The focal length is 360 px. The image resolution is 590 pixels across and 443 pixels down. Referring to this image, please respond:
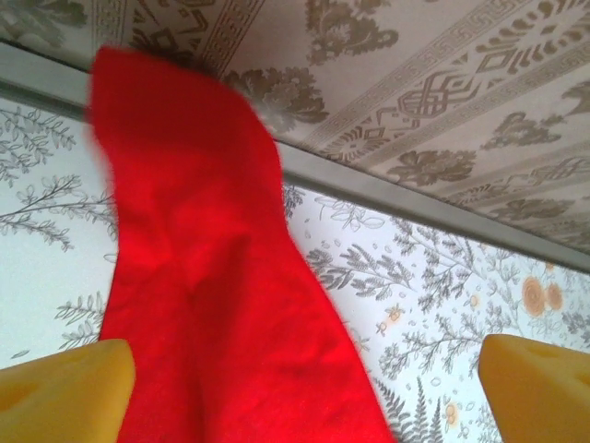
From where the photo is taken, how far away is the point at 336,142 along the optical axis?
0.265 m

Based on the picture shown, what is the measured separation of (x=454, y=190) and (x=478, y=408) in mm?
187

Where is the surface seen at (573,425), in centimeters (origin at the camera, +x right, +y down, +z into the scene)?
(4.9, 3.6, 6.3)

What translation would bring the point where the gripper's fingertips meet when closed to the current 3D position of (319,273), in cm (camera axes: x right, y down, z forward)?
(1.3, 0.1, 15.0)

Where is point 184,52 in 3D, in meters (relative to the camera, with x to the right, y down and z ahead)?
(-0.060, -0.090, 0.190)

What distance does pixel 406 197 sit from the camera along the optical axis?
1.027ft

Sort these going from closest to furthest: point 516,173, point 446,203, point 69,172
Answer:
1. point 69,172
2. point 516,173
3. point 446,203

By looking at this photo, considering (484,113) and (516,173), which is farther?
(516,173)

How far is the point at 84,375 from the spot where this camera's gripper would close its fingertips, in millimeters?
51

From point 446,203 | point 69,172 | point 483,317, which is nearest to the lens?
point 69,172

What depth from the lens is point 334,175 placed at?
11.15 inches

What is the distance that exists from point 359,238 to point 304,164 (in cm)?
6.8

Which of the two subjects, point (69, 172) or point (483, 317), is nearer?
point (69, 172)

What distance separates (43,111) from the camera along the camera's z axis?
18.0 cm

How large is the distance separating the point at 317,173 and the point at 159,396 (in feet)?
0.582

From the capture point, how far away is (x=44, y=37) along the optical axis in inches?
7.50

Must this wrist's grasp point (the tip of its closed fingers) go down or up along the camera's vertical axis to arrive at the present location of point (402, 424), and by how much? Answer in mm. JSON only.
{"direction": "down", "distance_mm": 111}

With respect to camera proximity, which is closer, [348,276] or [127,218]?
[127,218]

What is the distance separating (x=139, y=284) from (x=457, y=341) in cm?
25.3

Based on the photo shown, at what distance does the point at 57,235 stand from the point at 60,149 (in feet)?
0.146

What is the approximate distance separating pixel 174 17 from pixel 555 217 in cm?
38.7

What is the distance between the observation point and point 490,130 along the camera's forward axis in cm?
22.9

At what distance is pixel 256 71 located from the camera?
7.83 inches

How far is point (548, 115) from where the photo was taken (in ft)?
0.682

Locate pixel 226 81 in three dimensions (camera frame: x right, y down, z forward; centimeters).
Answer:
(-4.2, -8.2, 20.9)

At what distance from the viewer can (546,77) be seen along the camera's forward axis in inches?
7.01

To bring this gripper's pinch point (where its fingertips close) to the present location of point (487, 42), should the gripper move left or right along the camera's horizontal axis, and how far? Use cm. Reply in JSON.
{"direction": "right", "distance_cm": 8.4}
